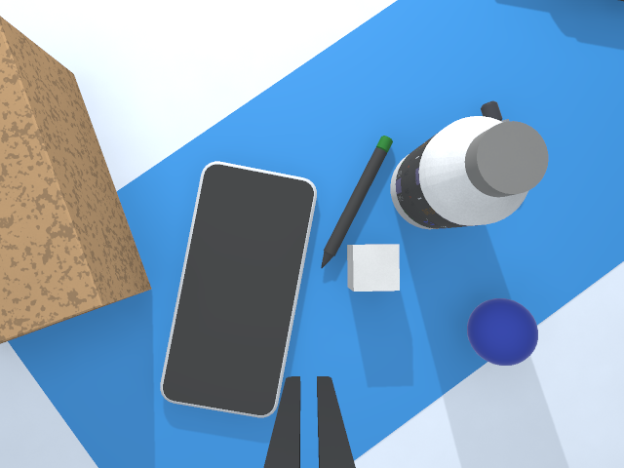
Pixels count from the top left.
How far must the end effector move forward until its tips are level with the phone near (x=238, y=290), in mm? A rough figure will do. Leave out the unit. 131
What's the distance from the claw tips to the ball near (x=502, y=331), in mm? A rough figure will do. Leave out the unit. 165
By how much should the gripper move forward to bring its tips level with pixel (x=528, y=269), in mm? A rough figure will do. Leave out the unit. 149
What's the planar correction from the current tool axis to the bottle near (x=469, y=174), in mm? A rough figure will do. right: 70, up: 27
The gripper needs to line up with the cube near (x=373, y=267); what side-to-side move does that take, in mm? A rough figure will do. right: 39
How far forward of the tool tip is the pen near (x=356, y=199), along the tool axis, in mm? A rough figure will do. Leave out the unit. 163
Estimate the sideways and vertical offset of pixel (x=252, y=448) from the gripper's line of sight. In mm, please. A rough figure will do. left: 35, down: 157
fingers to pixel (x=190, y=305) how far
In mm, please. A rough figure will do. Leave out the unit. 163
